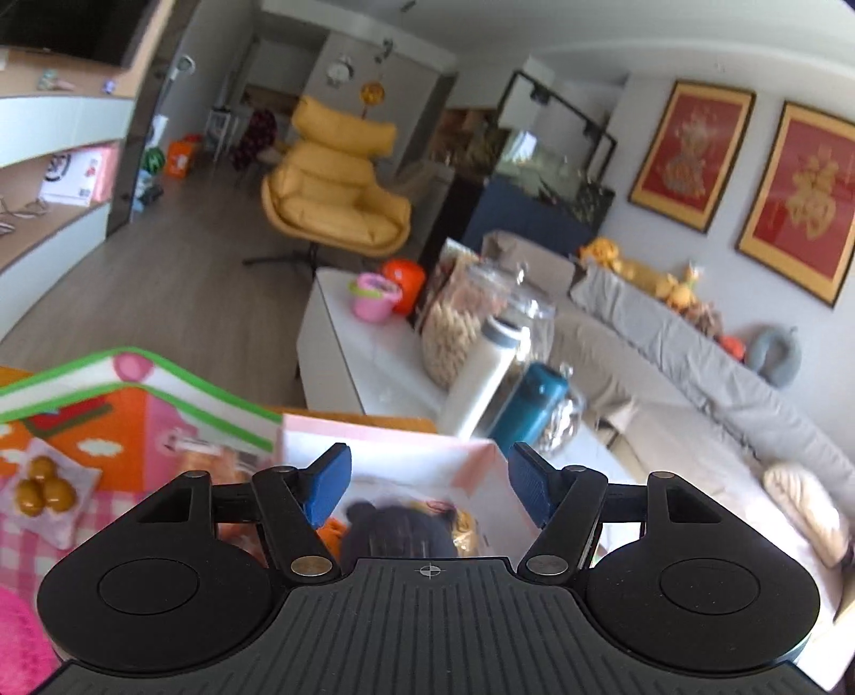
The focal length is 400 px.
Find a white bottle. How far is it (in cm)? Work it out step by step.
Location: (484, 375)
Edges: (460, 369), (497, 388)
Apparent span = sqrt((497 - 460)**2 + (388 - 369)**2) = 42 px
Actual span ~ 6.6 cm
Depth = focal length * actual span / apparent span = 400 * 6.6 / 42 = 62.9 cm
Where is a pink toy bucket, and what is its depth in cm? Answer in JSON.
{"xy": [374, 297], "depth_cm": 93.4}
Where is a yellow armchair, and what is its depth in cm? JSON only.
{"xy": [337, 182], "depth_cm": 209.0}
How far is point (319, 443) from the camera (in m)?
0.30
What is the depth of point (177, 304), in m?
1.40
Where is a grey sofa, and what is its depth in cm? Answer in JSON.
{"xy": [695, 385], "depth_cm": 160.5}
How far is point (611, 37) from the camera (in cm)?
207.2
